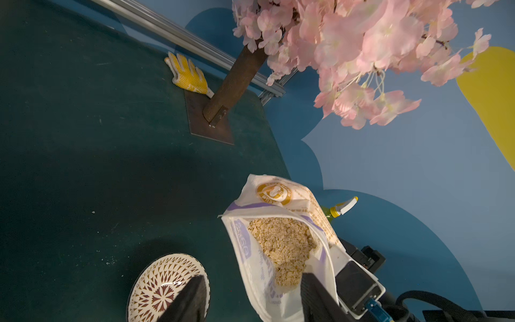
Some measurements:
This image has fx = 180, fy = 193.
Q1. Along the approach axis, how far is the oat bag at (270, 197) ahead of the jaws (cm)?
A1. 9.1 centimetres

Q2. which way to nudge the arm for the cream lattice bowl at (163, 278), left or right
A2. left

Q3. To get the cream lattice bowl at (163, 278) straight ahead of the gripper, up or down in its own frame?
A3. down

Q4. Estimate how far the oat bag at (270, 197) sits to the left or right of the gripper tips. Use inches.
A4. 0.7 inches right

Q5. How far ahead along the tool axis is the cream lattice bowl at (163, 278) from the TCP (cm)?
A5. 12.2 centimetres

